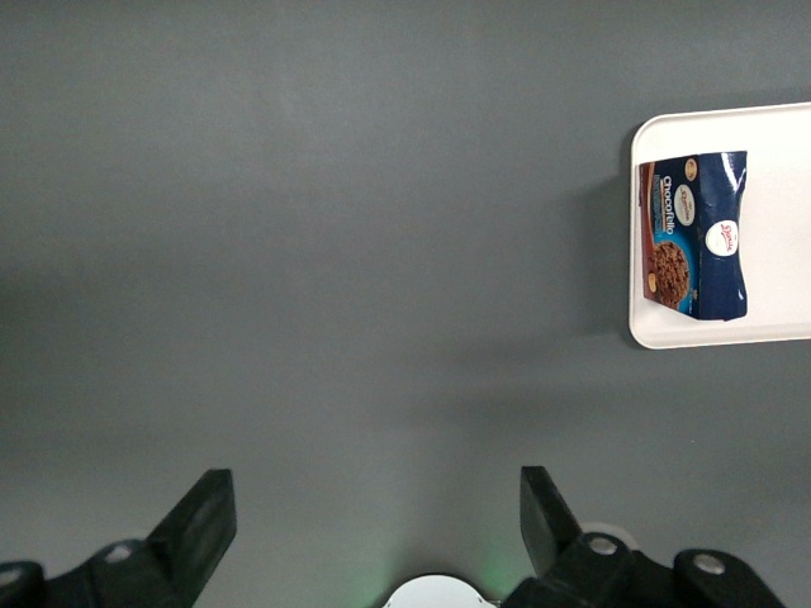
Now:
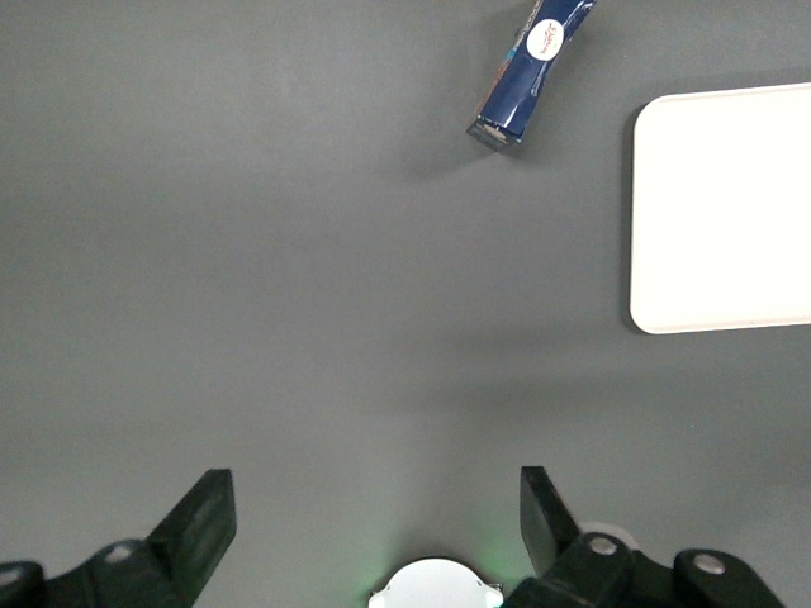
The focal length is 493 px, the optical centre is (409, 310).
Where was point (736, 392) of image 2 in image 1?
[556, 375]
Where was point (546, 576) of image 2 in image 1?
on the gripper
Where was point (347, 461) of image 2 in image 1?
[162, 409]
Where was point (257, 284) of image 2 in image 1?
[61, 207]
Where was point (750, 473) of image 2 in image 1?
[564, 455]
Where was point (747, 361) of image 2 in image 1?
[567, 346]
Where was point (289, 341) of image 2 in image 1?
[99, 274]
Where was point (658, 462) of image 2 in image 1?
[478, 438]
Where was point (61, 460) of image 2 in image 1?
out of view
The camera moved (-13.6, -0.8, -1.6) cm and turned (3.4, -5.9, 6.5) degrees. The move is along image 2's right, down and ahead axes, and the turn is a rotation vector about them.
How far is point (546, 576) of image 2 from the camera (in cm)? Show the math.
Match in image 1: it moves with the camera, so can't triangulate
Estimated depth ≈ 9.0 cm
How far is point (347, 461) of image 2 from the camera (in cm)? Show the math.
Match in image 1: (162, 409)
Lens distortion: small
With the camera's turn undone = (162, 409) rotated by (-3.4, 5.9, -6.5) degrees = (233, 459)
Parallax in x = 233 - 347 = -114 px
Pixels from centre = 233 - 409 = -176 px
Depth = (focal length · move right - pixels from centre · move ahead) / parallax = (493 · (-13.6) - (-176) · (-1.6)) / (-114) = (-6704.8 - 281.6) / (-114) = -6986.4 / (-114) = 61.3 cm
